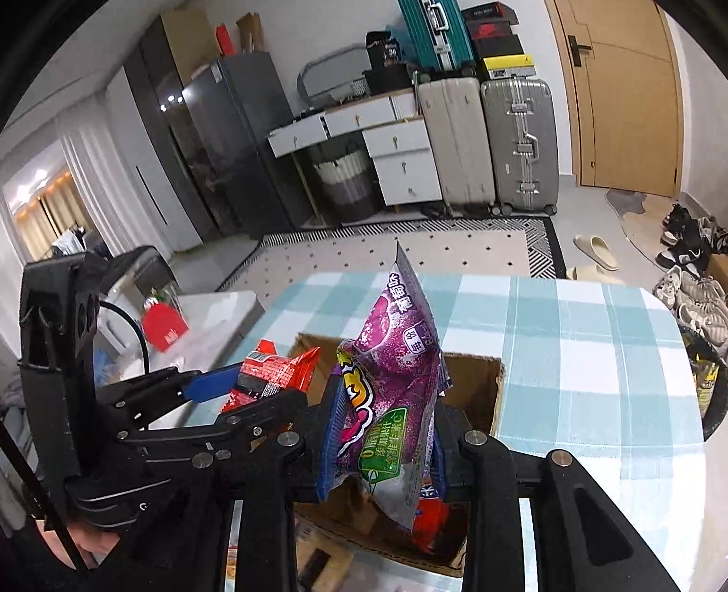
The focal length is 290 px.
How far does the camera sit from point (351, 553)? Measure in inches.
around 7.0 inches
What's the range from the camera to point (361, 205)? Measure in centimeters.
around 179.3 centimeters
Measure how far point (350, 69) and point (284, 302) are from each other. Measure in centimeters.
around 178.9 centimeters
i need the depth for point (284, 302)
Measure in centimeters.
around 54.4 centimeters
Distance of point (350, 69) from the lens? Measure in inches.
around 58.7 inches
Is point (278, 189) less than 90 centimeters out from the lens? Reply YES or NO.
NO
